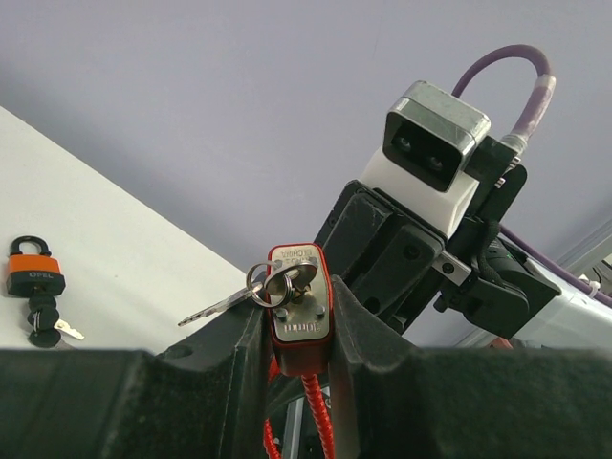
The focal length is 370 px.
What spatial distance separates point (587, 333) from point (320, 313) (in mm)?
317

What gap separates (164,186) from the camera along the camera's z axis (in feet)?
2.096

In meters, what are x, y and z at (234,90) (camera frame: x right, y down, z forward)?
(-0.113, -0.221, 0.568)

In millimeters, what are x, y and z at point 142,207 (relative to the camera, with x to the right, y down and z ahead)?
(-260, -42, 582)

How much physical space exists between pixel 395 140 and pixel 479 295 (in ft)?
0.475

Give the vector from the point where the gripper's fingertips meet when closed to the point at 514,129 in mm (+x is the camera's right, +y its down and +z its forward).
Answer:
(107, -71, 35)

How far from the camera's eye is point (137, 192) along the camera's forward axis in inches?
25.28

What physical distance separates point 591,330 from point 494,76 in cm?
37.6

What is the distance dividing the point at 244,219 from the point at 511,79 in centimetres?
46.6

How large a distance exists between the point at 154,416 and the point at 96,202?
1.858 feet

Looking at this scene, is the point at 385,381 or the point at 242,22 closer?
the point at 385,381

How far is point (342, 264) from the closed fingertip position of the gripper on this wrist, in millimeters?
45

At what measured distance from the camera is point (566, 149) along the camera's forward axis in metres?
0.560

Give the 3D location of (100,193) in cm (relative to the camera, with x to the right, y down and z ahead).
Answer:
(-30.5, -6.0, 54.4)

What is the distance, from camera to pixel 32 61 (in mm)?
565

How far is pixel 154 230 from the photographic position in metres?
0.562

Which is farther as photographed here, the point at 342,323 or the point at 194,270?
the point at 194,270

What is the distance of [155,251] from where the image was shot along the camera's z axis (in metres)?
0.530

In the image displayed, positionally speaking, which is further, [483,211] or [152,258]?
[152,258]

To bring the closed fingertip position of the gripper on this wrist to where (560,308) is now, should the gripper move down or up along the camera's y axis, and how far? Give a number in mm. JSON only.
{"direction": "down", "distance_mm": 40}

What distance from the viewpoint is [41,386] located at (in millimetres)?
32

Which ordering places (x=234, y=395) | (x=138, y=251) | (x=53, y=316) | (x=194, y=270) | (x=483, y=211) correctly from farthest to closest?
(x=194, y=270) > (x=138, y=251) > (x=53, y=316) > (x=483, y=211) > (x=234, y=395)

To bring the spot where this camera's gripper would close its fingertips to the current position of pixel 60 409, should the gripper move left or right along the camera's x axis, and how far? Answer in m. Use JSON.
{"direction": "left", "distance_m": 0.017}

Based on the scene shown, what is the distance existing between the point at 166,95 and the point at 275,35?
192 millimetres

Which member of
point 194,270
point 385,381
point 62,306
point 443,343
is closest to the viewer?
point 385,381

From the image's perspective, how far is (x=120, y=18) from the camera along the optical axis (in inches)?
21.05

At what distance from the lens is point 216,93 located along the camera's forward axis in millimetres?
572
